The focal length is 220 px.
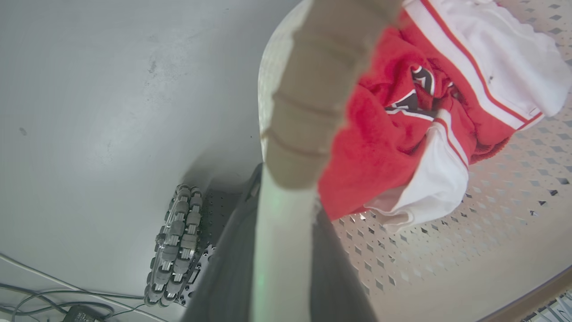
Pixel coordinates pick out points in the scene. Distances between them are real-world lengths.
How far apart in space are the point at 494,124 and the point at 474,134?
0.055ft

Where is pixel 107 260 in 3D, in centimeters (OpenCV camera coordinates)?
(-40.7, 24.4, 48.2)

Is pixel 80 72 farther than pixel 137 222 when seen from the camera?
No

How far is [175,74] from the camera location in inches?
13.94

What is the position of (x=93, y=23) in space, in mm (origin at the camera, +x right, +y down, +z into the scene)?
(-277, -189, 301)

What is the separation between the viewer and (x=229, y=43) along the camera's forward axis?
1.150 feet

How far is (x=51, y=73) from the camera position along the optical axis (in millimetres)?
315

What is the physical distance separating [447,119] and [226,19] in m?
0.329

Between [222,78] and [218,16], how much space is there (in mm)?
91

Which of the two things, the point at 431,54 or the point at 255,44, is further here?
the point at 255,44

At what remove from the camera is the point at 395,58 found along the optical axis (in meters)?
0.174

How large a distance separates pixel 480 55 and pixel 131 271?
71.4 cm

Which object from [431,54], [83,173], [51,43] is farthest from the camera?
[83,173]

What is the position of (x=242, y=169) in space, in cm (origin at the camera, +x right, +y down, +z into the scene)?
(-9.0, 3.3, 46.3)

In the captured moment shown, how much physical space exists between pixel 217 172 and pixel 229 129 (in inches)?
3.79

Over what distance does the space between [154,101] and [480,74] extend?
429mm

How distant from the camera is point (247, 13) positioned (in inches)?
13.14

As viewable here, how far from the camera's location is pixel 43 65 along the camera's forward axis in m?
0.311

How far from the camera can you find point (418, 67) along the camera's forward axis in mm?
177

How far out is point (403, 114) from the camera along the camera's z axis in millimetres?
181

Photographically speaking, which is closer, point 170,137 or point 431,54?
point 431,54

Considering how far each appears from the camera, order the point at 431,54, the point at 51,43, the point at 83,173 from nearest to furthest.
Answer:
the point at 431,54, the point at 51,43, the point at 83,173

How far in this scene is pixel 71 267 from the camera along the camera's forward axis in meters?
0.469
